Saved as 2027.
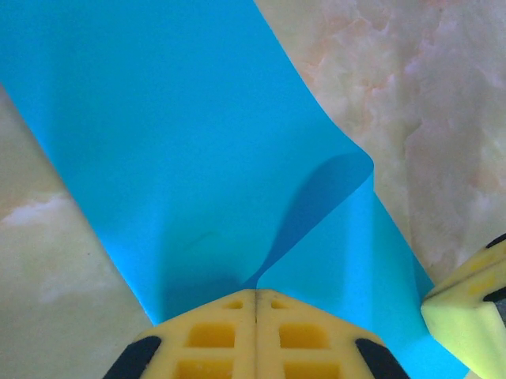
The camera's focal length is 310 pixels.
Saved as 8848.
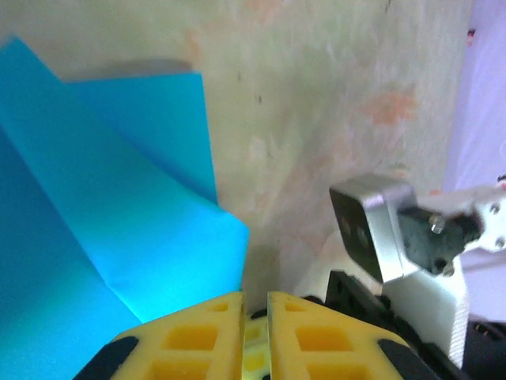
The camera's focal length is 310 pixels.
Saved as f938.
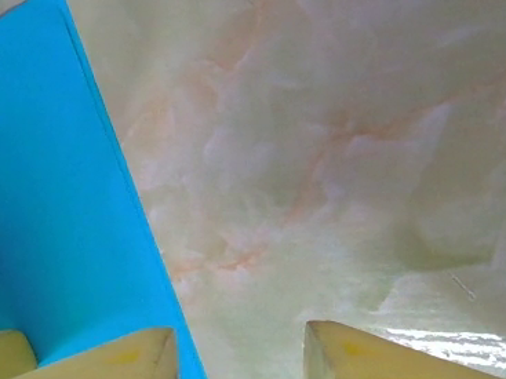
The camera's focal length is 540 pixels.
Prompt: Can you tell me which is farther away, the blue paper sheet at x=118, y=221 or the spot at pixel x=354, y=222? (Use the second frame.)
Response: the spot at pixel x=354, y=222

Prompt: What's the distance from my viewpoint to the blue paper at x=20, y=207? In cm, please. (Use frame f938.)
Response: about 16.9cm

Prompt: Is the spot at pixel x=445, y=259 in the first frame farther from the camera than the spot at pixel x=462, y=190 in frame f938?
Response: yes

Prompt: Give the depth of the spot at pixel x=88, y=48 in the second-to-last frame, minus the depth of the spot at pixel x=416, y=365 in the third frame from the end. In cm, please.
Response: -2.8cm

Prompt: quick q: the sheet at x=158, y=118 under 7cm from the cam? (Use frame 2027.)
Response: no

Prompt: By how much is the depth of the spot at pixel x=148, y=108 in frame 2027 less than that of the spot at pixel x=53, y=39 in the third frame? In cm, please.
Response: 4.4cm

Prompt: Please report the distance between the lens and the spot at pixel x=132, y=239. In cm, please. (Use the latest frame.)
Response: about 15.0cm

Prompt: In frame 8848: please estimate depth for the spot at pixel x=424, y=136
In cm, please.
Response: about 40.1cm

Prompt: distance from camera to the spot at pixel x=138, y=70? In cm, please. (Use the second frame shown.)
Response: about 10.2cm

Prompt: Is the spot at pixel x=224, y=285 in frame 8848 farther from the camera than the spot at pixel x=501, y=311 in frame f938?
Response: yes

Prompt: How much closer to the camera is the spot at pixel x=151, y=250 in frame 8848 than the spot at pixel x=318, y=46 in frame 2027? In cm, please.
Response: 2.8cm

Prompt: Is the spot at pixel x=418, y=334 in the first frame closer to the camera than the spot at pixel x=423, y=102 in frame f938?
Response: no

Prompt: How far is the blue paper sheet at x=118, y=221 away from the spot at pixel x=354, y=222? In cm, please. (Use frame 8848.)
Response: about 10.0cm

